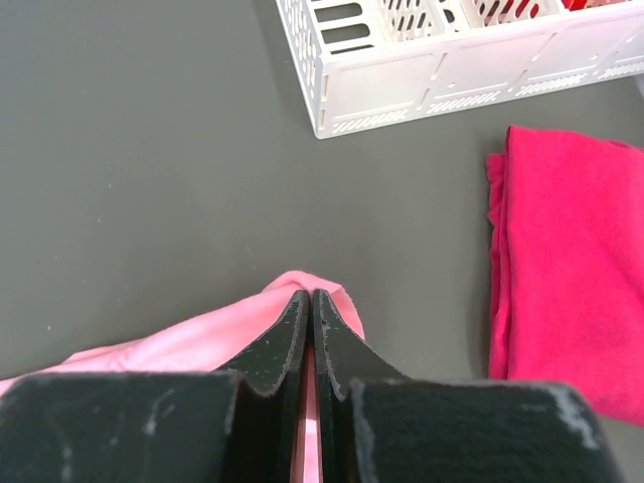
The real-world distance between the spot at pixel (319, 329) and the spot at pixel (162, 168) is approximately 24.4 cm.
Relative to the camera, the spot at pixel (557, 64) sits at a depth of 30.2 cm.
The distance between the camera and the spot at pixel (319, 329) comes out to 10.3 cm.
